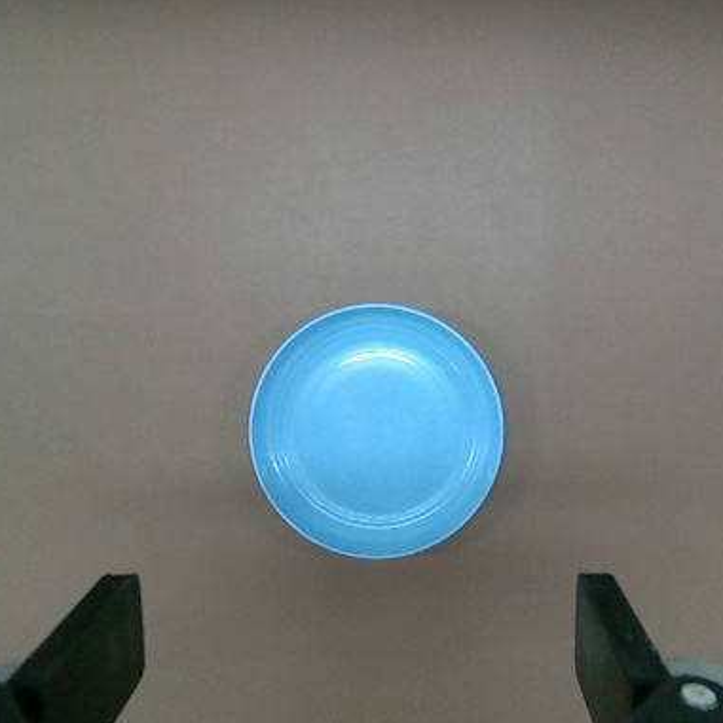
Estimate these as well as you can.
The gap from the gripper tips to the blue plate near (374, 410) is around 42.3 centimetres.
